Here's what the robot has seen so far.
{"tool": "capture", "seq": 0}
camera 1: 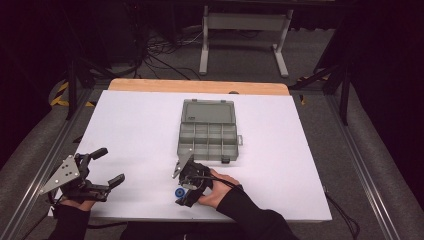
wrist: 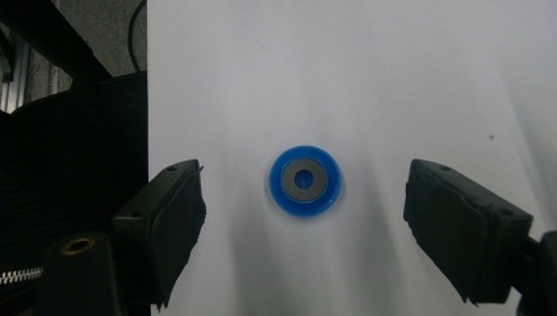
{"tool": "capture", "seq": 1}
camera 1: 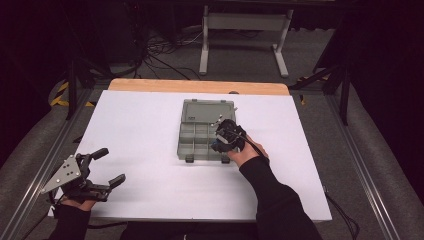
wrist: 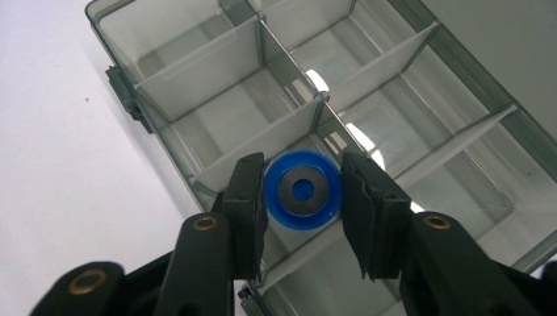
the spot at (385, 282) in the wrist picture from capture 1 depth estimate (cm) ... 13.9
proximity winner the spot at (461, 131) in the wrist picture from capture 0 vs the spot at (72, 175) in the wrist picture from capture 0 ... spot at (461, 131) in the wrist picture from capture 0
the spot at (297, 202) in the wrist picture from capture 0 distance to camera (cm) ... 11.4
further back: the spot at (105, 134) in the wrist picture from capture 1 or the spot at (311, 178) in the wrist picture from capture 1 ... spot at (105, 134) in the wrist picture from capture 1
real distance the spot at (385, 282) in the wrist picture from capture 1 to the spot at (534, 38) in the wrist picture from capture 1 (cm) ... 16.2
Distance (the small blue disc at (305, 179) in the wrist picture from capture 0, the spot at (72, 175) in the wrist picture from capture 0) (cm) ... 14.9
